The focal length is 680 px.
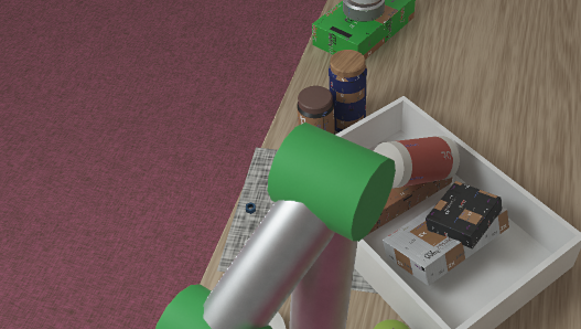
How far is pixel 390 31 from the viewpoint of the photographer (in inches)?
55.25

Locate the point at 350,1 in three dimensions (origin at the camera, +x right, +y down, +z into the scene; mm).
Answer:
(120, -327, 1359)

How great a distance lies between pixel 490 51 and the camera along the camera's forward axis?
137.0 centimetres

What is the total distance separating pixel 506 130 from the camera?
1.221m

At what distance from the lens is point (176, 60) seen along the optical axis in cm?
262.4

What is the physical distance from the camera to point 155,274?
197.7cm

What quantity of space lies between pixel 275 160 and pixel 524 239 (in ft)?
2.158

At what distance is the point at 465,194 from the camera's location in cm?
102.3

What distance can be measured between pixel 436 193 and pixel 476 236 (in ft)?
0.535

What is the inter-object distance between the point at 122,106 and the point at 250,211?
1.474 m

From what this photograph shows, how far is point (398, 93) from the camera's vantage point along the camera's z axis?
130.3cm

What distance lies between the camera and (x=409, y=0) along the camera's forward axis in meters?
1.408

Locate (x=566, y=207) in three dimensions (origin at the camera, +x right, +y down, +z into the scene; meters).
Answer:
(0.443, 0.068, 1.102)

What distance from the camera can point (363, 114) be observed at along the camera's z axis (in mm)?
1211

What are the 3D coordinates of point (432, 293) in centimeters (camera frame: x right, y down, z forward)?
(20.8, 18.8, 100.9)
